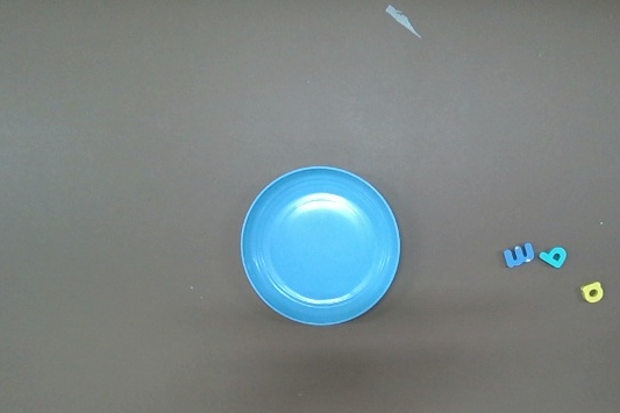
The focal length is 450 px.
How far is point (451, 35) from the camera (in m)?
0.551
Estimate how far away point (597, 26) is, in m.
0.548
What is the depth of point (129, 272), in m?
0.589
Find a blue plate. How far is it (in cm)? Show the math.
Location: (322, 246)
Edges: (241, 246), (400, 246)
Apparent size = 400 − 241 = 159 px
Physical size ≈ 19.8 cm
Distance from the camera = focal length × physical size / apparent size = 450 × 19.8 / 159 = 56.0 cm
